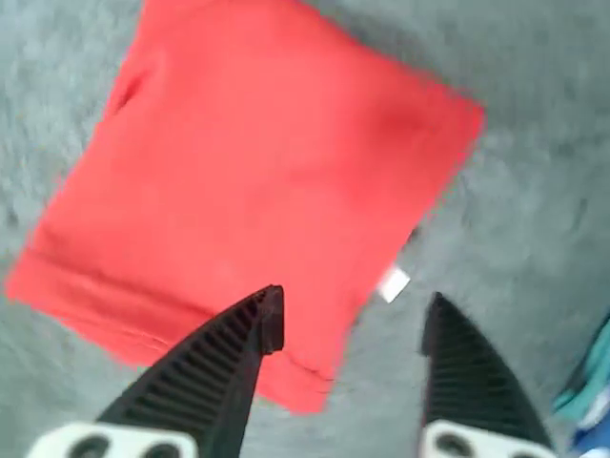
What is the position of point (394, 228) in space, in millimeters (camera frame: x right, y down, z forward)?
(38, 0, 208)

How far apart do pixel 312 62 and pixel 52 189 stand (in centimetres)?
13.7

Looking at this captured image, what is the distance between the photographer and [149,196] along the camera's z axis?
0.680ft

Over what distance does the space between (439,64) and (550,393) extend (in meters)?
0.185

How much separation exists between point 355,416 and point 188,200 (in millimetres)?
151

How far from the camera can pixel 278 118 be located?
0.636 ft

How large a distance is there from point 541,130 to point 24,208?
24.6 cm

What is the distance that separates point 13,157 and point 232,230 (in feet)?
0.351

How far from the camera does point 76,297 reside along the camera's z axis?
0.741ft

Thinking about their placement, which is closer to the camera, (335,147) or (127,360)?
(335,147)

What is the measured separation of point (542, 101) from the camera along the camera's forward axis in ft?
0.617

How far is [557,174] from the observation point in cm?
19.8

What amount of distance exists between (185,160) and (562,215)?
180mm

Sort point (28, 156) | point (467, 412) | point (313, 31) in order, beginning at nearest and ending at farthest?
point (467, 412) < point (313, 31) < point (28, 156)

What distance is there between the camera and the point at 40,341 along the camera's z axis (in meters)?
0.235

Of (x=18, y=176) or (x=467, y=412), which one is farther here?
(x=18, y=176)

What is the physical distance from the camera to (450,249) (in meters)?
0.211

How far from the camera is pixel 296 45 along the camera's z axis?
18.4 centimetres

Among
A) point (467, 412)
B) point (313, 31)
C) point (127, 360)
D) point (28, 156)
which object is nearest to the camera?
point (467, 412)

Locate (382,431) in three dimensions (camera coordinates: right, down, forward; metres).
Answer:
(0.039, 0.116, 0.248)

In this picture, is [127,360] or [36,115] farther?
[127,360]

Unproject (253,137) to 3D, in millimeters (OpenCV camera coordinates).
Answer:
(-28, -42, 197)

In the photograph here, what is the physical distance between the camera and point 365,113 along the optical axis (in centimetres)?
19.1
